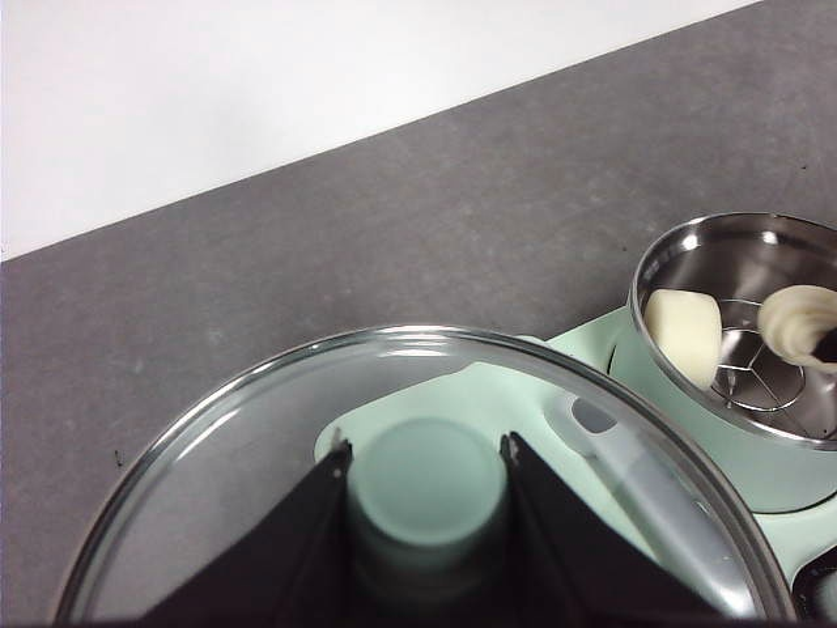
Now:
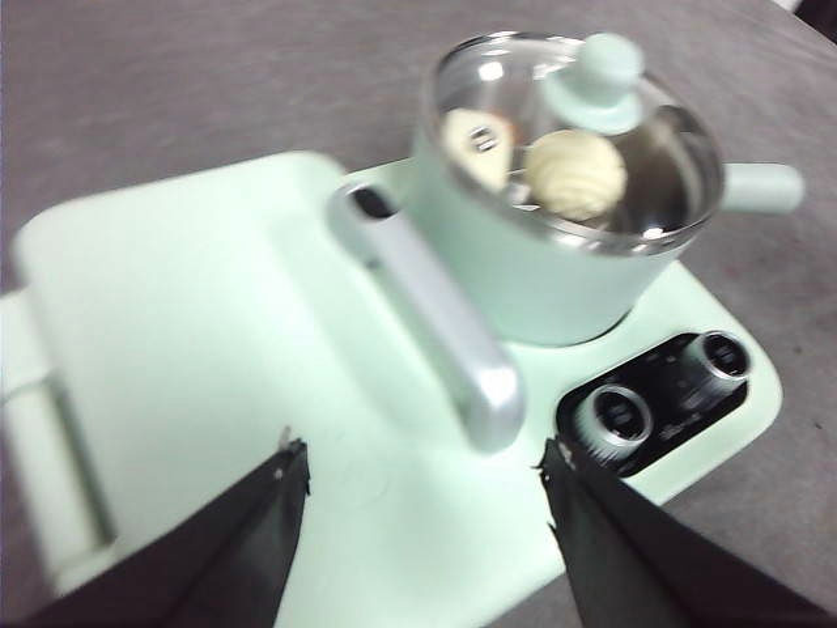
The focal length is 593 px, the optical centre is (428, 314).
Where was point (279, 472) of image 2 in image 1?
on the gripper
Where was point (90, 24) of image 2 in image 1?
[323, 206]
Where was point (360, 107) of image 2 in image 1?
[548, 248]
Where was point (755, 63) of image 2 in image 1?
out of view
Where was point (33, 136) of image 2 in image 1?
[294, 315]
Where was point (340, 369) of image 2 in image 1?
hidden
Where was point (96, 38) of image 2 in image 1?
[329, 218]
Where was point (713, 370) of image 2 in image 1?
out of view
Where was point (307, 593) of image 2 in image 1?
out of view
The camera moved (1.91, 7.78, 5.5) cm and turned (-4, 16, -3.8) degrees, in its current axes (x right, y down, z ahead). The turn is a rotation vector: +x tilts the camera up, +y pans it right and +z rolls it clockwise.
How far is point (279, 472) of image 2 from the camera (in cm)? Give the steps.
Match in image 1: it moves with the camera, so can't triangulate
Estimated depth ≈ 10.3 cm
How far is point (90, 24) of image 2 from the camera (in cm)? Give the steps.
Match in image 1: (323, 206)
Lens distortion: small
Without the rotation = (323, 206) rotated by (4, -16, 3.8) degrees = (145, 136)
Shift in y = 136 - 24 = 112 px
Pixels from centre = 136 - 314 = -178 px
Depth = (focal length · move down - pixels from centre · move ahead) / shift = (593 · 7.78 - (-178) · 5.5) / 112 = (4613.54 - (-979)) / 112 = 5592.54 / 112 = 49.9 cm
